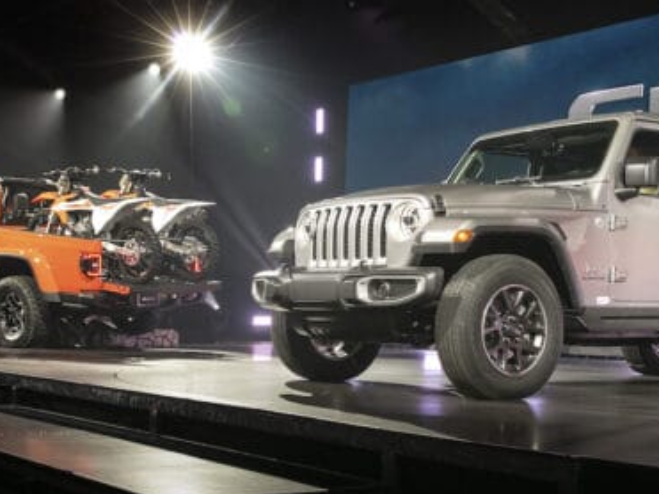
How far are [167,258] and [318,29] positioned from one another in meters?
4.91

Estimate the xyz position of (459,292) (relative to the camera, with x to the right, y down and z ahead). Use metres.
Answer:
(0.58, 0.20, 4.69)

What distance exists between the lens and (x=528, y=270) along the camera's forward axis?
15.9 ft

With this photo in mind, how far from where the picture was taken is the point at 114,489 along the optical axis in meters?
3.51

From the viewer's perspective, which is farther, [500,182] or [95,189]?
[95,189]

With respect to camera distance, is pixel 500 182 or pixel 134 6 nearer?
pixel 500 182

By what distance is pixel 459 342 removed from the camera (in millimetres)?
4662

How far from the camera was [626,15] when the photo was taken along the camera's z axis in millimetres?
11247

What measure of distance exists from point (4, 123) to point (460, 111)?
19.8 feet

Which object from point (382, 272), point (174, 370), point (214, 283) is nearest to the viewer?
point (382, 272)

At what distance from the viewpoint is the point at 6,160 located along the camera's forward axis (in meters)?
14.3

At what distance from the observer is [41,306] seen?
1017 centimetres

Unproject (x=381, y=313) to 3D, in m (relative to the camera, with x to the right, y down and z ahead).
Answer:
(0.25, 0.32, 5.03)

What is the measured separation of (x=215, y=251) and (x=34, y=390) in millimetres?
4969

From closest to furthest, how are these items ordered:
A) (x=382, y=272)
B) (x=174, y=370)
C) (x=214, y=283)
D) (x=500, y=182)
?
(x=382, y=272)
(x=500, y=182)
(x=174, y=370)
(x=214, y=283)

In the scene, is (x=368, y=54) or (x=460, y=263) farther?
(x=368, y=54)

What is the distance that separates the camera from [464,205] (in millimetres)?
4890

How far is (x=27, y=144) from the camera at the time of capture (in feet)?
47.7

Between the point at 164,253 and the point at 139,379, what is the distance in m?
4.73

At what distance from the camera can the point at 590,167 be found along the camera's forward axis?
5.44m

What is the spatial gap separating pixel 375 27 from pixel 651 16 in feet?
12.9

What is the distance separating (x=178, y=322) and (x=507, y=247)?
1003 centimetres

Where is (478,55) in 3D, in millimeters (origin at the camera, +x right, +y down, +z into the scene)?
(1810, -2319, 12693)
